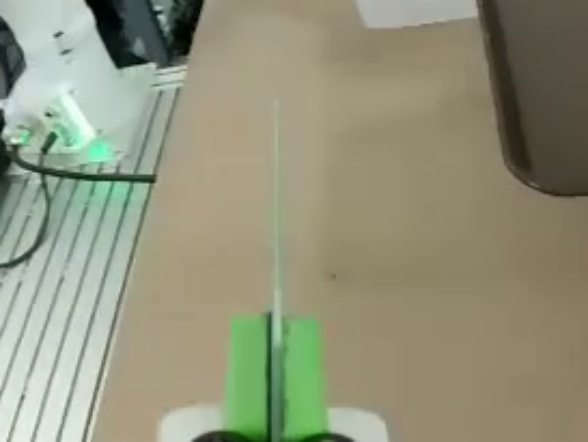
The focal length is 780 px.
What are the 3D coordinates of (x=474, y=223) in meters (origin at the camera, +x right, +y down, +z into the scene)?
(0.153, 0.003, 0.642)

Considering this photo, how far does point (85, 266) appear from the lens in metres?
0.913

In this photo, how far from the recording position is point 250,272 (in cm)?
66.2

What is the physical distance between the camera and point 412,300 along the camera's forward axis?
0.600 meters

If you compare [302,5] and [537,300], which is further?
[302,5]

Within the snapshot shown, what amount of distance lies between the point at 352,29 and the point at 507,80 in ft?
1.456

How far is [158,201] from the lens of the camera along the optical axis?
757mm

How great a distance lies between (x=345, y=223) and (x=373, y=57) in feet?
0.832

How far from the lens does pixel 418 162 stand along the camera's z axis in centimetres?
71.1

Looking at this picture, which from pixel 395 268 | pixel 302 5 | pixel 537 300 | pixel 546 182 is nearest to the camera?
pixel 546 182

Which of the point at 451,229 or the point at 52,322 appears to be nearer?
the point at 451,229

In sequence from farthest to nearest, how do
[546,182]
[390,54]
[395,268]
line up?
[390,54]
[395,268]
[546,182]

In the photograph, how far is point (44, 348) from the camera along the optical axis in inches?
32.67

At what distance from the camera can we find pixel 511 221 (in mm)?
631

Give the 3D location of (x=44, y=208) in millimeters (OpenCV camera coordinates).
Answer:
(-338, -14, 1009)

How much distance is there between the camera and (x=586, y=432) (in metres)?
0.482

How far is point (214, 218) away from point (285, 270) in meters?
0.105

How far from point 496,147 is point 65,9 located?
610 millimetres

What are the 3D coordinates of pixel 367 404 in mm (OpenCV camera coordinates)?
(53, 132, 543)

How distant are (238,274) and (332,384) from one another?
0.482 ft

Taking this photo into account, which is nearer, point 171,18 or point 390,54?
point 390,54

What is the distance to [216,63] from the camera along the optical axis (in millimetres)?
912

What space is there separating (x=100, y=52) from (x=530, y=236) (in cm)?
68.9
